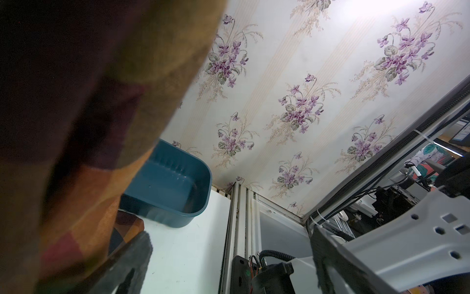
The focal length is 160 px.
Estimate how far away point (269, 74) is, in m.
0.406
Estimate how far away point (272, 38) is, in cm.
37.3
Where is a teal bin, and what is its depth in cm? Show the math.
Pixel: (167, 193)
Edges: (154, 220), (188, 153)
Size in pixels = sqrt((188 - 154)^2 + (220 - 153)^2) = 75 px
Real size: about 16.3 cm
Distance from the camera = focal length * real size / size in pixels = 160 * 16.3 / 75 = 34.8 cm
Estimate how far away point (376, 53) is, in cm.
36.6
